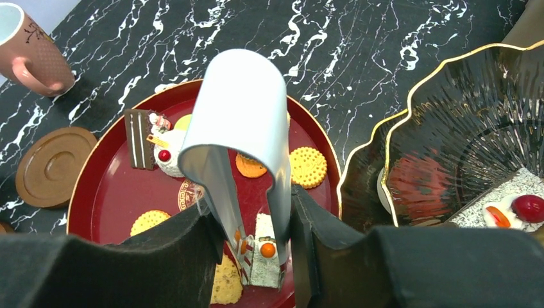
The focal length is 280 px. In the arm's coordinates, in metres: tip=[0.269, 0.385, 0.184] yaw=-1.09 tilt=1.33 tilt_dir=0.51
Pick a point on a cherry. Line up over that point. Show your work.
Cherry: pixel (527, 205)
Where the gripper would land: (257, 189)
Offset right in the image ≈ 0.131 m
Offset up in the image ≈ -0.014 m
Image right, in the arm's axes = (cos(yaw), sin(yaw)) = (cos(-1.09), sin(-1.09)) = (0.462, -0.887)
Image up, in the arm's axes = (-sin(yaw), cos(yaw)) = (0.887, 0.462)
Move = offset right × image right + offset up × image up = 0.131 × (0.462, -0.887) + (-0.014) × (0.887, 0.462) = (0.048, -0.123) m
Target = tip + move = (0.269, 0.385) + (0.048, -0.123) = (0.317, 0.262) m
Length of the move = √(0.048² + (-0.123)²) = 0.132 m
Lined up before moving (within 0.02 m)? 0.132 ≥ 0.02, so no
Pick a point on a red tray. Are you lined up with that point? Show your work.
Red tray: pixel (119, 192)
Where the gripper would land: (257, 189)
Offset right in the image ≈ -0.195 m
Offset up in the image ≈ 0.061 m
Image right, in the arm's axes = (cos(yaw), sin(yaw)) = (cos(-1.09), sin(-1.09)) = (0.462, -0.887)
Image up, in the arm's axes = (-sin(yaw), cos(yaw)) = (0.887, 0.462)
Move = offset right × image right + offset up × image up = -0.195 × (0.462, -0.887) + 0.061 × (0.887, 0.462) = (-0.036, 0.201) m
Target = tip + move = (0.269, 0.385) + (-0.036, 0.201) = (0.233, 0.586) m
Length of the move = √((-0.036)² + 0.201²) = 0.204 m
Lined up (within 0.02 m)? 0.204 ≥ 0.02, so no
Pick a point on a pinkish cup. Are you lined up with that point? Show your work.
Pinkish cup: pixel (34, 65)
Where the gripper would land: (257, 189)
Offset right in the image ≈ -0.304 m
Offset up in the image ≈ 0.211 m
Image right, in the arm's axes = (cos(yaw), sin(yaw)) = (cos(-1.09), sin(-1.09)) = (0.462, -0.887)
Image up, in the arm's axes = (-sin(yaw), cos(yaw)) = (0.887, 0.462)
Move = offset right × image right + offset up × image up = -0.304 × (0.462, -0.887) + 0.211 × (0.887, 0.462) = (0.047, 0.367) m
Target = tip + move = (0.269, 0.385) + (0.047, 0.367) = (0.316, 0.752) m
Length of the move = √(0.047² + 0.367²) = 0.370 m
Lined up (within 0.02 m)? 0.370 ≥ 0.02, so no
